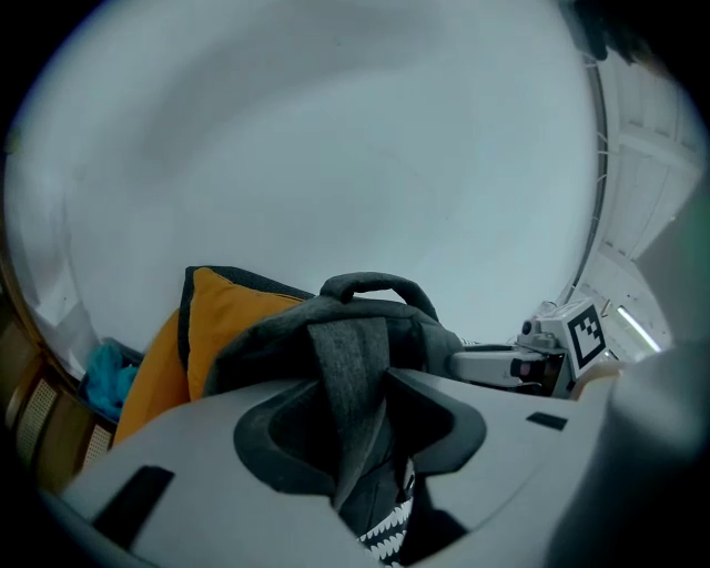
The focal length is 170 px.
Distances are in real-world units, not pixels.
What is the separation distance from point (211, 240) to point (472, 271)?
63.3 cm

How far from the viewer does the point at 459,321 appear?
599mm

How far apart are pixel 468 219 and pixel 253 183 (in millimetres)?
442

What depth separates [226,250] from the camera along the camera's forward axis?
0.227 meters

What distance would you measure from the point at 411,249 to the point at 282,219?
25.5 cm

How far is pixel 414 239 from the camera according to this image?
0.331m

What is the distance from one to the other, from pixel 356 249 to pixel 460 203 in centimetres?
25.7

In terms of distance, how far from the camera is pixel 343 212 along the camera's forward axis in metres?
0.259

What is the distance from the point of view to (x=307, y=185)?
8.62 inches

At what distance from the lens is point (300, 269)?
0.953ft

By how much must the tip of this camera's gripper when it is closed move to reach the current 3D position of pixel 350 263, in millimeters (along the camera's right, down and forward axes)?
(-21, -95, 209)

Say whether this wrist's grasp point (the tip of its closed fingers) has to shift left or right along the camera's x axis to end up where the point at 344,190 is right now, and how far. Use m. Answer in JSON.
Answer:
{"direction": "left", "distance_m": 0.027}

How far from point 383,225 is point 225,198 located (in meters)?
0.259

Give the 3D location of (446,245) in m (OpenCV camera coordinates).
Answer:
(0.215, -0.095, 0.368)

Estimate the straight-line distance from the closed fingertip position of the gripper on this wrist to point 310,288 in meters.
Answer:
0.237

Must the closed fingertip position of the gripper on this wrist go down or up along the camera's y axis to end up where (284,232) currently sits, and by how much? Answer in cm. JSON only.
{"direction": "up", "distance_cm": 13.7}

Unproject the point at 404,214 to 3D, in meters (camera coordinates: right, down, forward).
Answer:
(0.089, -0.133, 0.295)

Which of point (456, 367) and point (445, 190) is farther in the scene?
point (445, 190)

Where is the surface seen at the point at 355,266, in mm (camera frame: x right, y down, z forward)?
(-3, -36, 327)

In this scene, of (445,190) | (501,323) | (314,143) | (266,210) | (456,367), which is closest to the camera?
(456,367)

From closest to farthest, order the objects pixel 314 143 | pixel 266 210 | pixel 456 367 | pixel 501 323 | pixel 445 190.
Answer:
pixel 456 367, pixel 314 143, pixel 266 210, pixel 445 190, pixel 501 323

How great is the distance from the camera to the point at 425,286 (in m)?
0.422

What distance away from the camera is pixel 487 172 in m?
0.287

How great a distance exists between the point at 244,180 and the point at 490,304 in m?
0.905

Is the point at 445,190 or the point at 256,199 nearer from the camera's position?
the point at 256,199

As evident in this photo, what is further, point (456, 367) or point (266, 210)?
point (266, 210)

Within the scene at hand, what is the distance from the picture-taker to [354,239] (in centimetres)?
29.2
